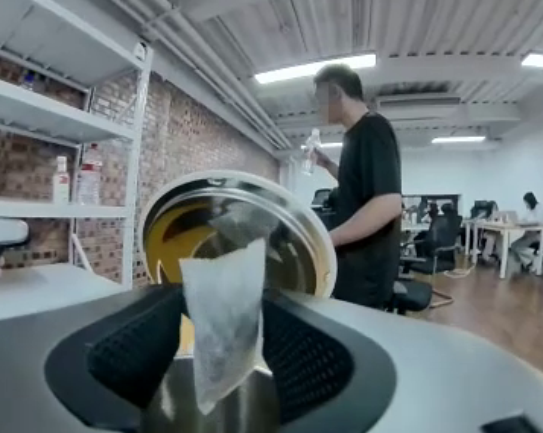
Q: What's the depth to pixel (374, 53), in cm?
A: Around 160.4 cm
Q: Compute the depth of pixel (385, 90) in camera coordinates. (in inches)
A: Around 125.2 in
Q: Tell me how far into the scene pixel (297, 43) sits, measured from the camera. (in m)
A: Around 2.153 m
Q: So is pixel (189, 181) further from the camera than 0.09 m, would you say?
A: Yep
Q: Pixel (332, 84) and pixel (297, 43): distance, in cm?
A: Around 191.5 cm
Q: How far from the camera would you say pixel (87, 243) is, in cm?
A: Around 137.0 cm
